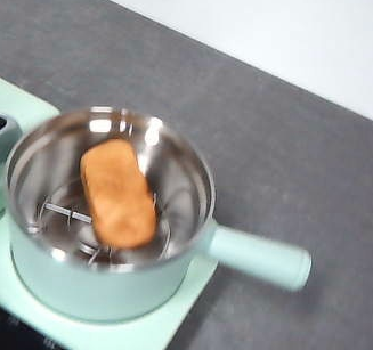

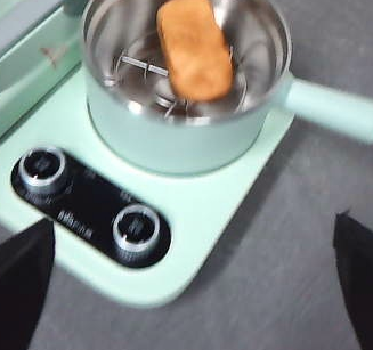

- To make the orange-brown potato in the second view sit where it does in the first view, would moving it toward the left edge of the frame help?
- yes
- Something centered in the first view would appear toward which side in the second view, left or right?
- right
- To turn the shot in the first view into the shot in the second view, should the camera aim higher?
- no
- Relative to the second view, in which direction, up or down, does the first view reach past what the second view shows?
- up
